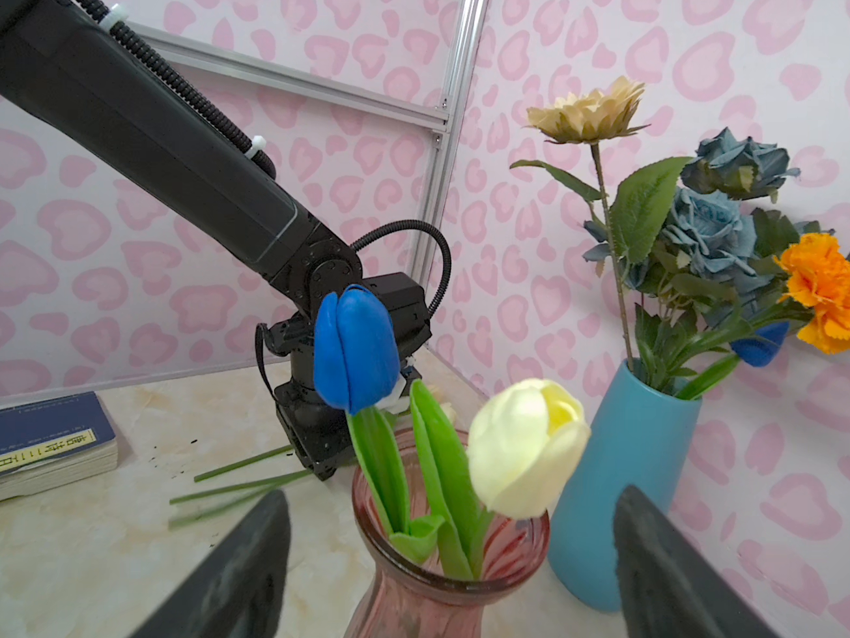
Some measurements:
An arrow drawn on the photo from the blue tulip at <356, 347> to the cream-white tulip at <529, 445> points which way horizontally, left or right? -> Right
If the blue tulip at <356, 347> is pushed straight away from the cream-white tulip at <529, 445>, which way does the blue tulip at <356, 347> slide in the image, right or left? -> Left
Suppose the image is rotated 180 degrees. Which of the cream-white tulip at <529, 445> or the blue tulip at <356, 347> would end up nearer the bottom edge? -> The blue tulip
